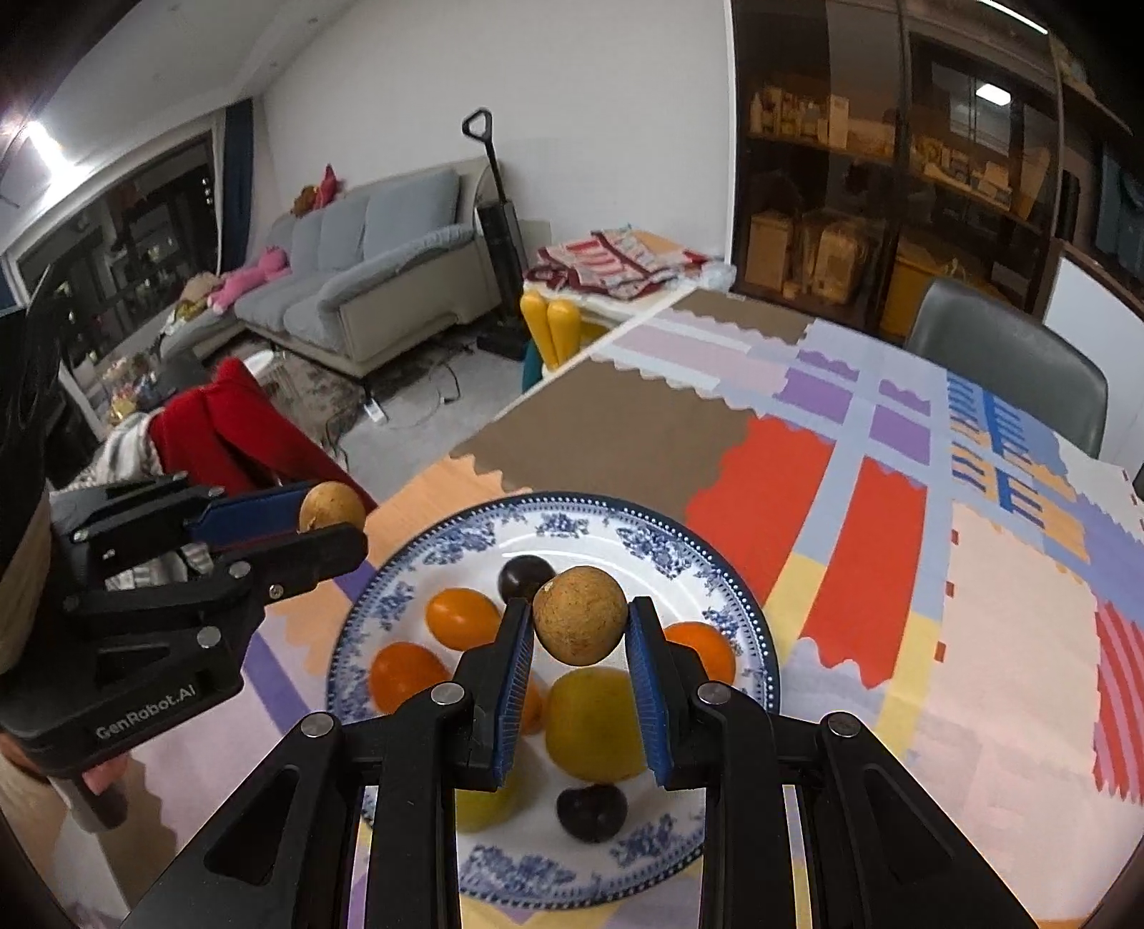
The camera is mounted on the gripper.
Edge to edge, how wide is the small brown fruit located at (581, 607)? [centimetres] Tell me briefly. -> 2.5 cm
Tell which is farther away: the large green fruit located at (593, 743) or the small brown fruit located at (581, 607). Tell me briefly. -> The farther one is the large green fruit.
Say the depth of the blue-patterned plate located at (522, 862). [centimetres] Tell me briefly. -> The blue-patterned plate located at (522, 862) sits about 12.8 cm away.
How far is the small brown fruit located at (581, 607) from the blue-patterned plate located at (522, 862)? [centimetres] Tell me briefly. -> Roughly 12.3 cm in a straight line.
